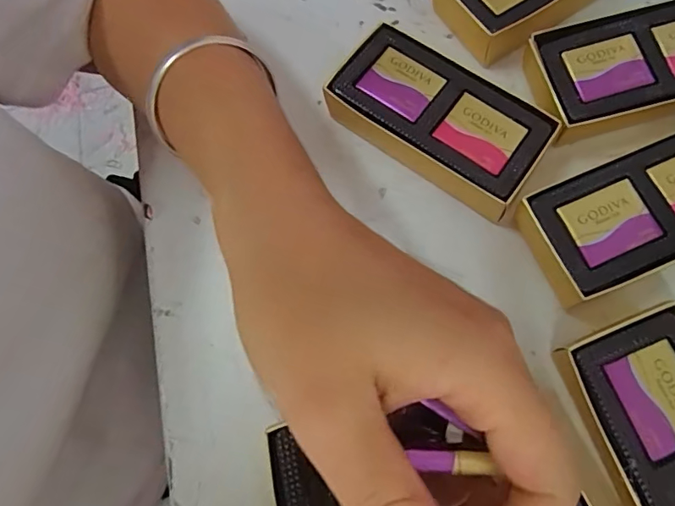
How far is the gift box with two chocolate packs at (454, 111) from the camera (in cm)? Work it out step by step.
Edges: (347, 58), (529, 176)
Actual size ≈ 11.8 cm
Size in pixels = √((529 − 347)² + (176 − 58)²) = 217 px
Focal length ≈ 490 px
Depth = focal length × actual size / size in pixels = 490 × 11.8 / 217 = 26.6 cm
